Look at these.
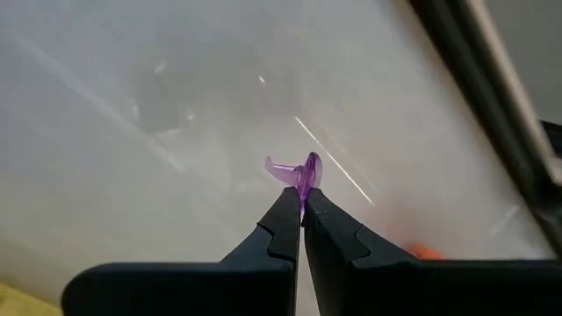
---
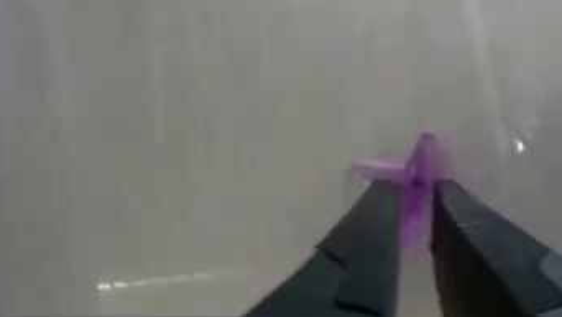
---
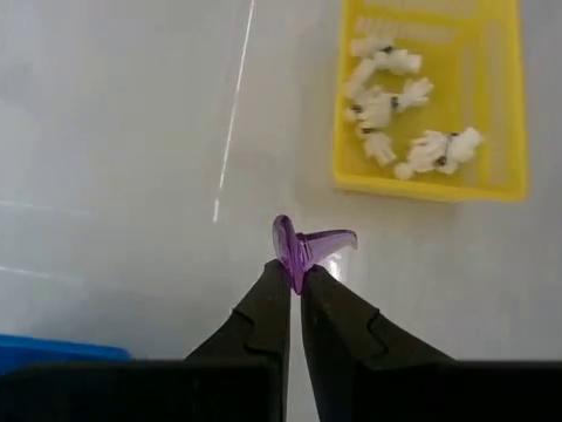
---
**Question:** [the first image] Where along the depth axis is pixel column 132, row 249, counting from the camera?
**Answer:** 0.195m

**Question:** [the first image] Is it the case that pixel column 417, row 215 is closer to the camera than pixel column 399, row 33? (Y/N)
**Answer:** N

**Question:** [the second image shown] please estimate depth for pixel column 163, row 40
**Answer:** 0.153m

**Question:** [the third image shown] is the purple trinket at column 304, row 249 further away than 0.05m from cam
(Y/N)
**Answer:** Y

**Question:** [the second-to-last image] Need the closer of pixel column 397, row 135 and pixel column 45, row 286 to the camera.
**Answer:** pixel column 397, row 135

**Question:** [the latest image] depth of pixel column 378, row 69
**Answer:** 0.288m

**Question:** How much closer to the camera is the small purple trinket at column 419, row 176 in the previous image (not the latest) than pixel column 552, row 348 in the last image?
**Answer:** 0.143m

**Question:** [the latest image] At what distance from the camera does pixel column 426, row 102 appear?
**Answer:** 0.286m

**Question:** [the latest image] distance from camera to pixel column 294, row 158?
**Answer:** 0.273m

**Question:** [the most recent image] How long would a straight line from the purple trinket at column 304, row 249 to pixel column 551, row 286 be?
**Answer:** 0.244m

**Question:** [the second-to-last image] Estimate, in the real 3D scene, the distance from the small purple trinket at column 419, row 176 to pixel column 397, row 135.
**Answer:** 0.011m

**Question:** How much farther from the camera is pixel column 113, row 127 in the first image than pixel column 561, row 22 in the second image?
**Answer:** 0.068m

